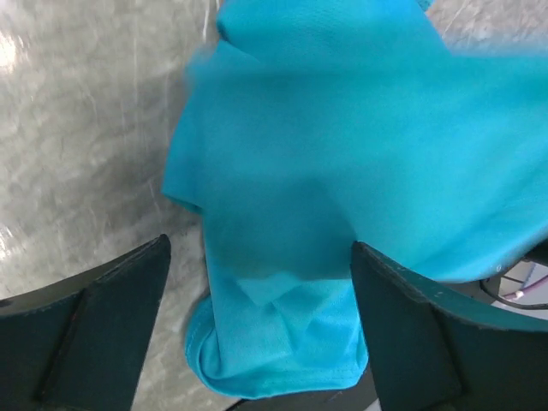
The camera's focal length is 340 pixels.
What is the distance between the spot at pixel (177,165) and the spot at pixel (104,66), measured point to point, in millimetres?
57

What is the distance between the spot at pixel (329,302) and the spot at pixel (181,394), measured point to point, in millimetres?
122

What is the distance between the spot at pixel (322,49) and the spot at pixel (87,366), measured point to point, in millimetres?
146

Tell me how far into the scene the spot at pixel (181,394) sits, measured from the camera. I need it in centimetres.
23.1

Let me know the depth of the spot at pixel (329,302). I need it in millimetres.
213

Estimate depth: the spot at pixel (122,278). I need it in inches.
4.1

